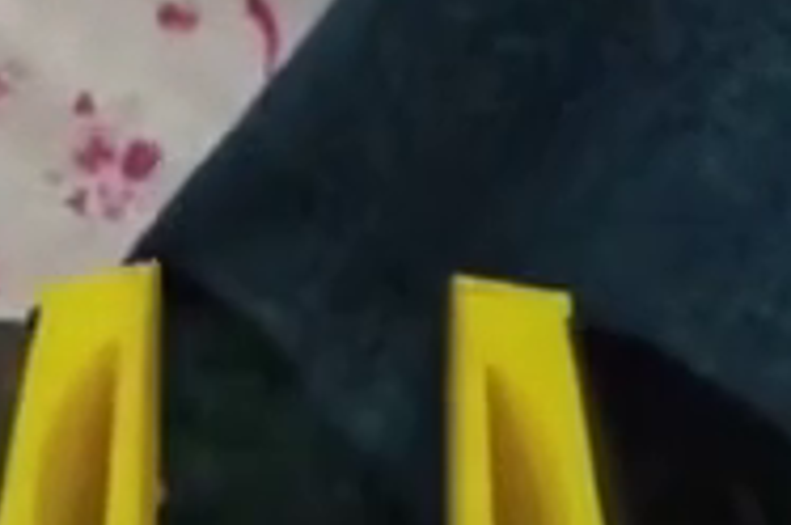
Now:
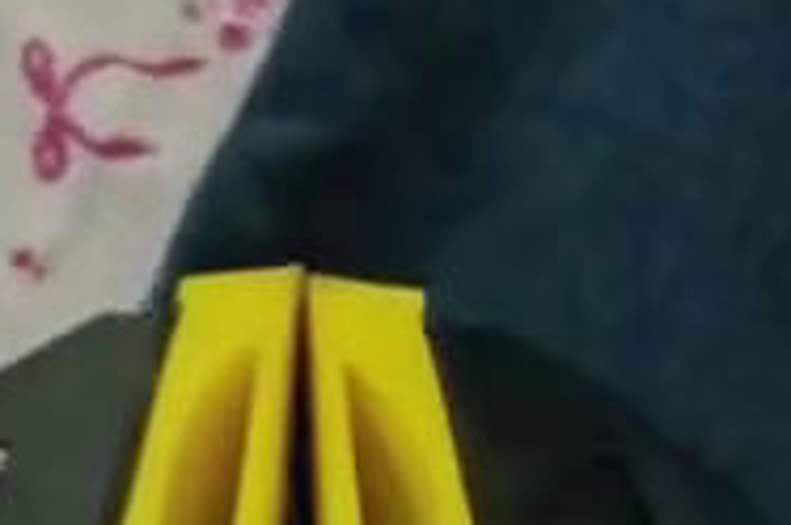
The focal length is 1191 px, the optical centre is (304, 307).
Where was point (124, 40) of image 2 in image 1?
out of view
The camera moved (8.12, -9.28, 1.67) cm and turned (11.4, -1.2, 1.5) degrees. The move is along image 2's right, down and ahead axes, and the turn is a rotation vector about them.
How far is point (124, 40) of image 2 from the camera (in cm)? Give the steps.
Match in image 1: out of view, so can't triangulate
Depth ≈ 21.1 cm
